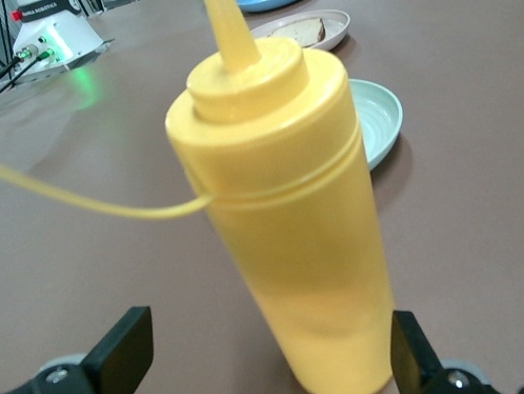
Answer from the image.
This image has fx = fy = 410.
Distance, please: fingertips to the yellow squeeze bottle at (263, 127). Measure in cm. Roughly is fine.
9 centimetres.
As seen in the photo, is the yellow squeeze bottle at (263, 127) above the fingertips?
Yes.
